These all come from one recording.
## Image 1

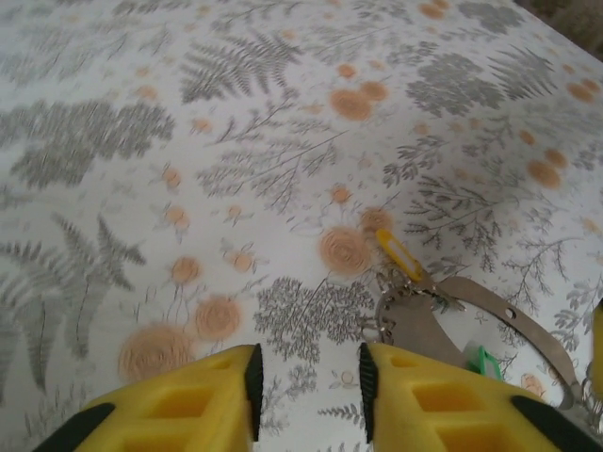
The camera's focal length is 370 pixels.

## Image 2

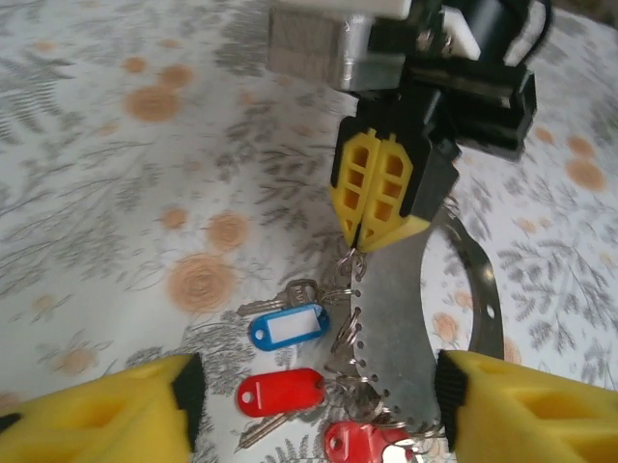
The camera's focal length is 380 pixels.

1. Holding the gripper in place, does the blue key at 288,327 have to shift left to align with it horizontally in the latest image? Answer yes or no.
No.
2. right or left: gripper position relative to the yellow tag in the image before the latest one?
Left.
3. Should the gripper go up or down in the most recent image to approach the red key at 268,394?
Down.
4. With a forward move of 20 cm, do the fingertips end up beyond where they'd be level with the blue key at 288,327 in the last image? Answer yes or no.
Yes.
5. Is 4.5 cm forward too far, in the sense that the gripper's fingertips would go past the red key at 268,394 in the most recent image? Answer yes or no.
No.
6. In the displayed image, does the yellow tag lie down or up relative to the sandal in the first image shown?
Up.
